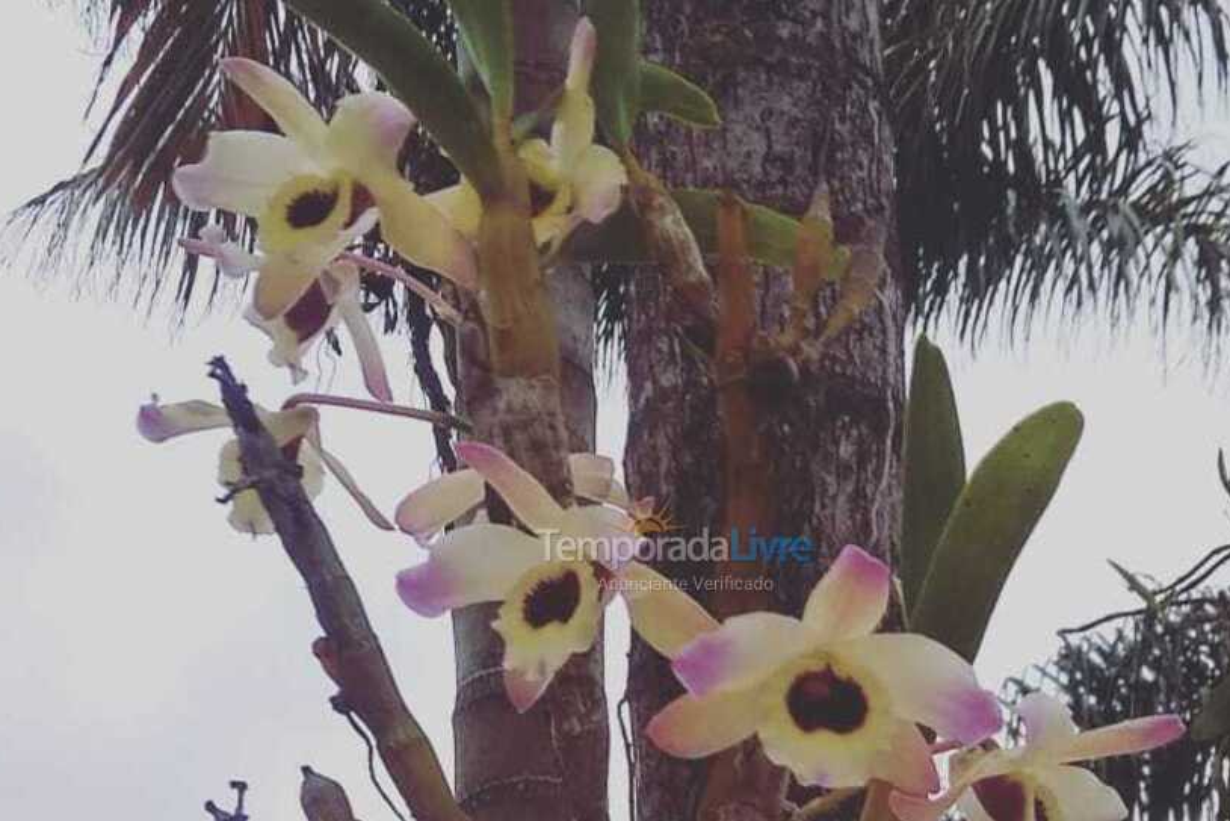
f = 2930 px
[request] From end to end, how long is the yellow orchid petal near (x=930, y=684)?
[reply] 3 cm
[request] Distance of the yellow orchid petal near (x=930, y=684) from the lens?
A. 122 cm B. 58 cm C. 28 cm D. 256 cm
[reply] B.
[request] Judging by the image, how wide do you think the orchid flower near (x=827, y=688) is?
A. 29 cm B. 6 cm C. 10 cm D. 17 cm
[reply] B.
[request] Tell me the distance between the camera and the green orchid leaf near (x=703, y=227).
A. 16 cm B. 70 cm C. 33 cm D. 8 cm
[reply] B.
